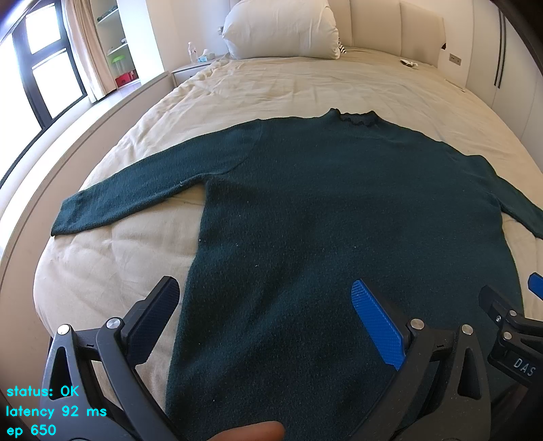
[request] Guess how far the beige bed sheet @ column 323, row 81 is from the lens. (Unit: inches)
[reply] 26.5 inches
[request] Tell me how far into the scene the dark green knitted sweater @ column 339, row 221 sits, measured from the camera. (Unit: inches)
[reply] 10.0 inches
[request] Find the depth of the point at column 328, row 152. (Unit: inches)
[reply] 13.8 inches
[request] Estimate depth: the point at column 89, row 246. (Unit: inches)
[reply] 11.1 inches
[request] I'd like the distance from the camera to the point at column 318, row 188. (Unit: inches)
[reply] 11.6 inches
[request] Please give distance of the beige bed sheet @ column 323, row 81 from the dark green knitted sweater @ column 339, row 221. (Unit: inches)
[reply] 27.7 inches
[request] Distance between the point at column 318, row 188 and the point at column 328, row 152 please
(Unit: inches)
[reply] 4.0 inches
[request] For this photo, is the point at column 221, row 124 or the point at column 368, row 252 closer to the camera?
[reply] the point at column 368, row 252
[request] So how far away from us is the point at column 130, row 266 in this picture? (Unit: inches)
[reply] 9.9 inches
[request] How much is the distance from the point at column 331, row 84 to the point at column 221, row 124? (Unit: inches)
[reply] 19.1 inches
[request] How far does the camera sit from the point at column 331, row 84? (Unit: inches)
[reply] 25.7 inches
